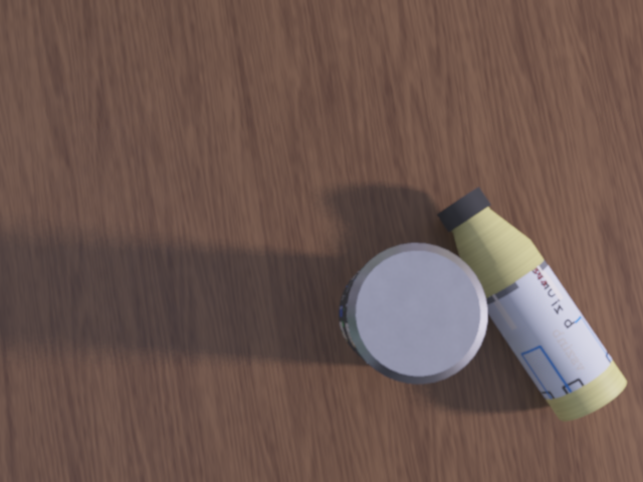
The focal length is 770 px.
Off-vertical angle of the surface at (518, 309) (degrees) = 61
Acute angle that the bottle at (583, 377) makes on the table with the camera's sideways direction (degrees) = 57
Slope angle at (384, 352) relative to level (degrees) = 0
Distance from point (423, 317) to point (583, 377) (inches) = 5
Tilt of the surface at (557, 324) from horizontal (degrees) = 5
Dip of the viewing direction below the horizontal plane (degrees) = 84
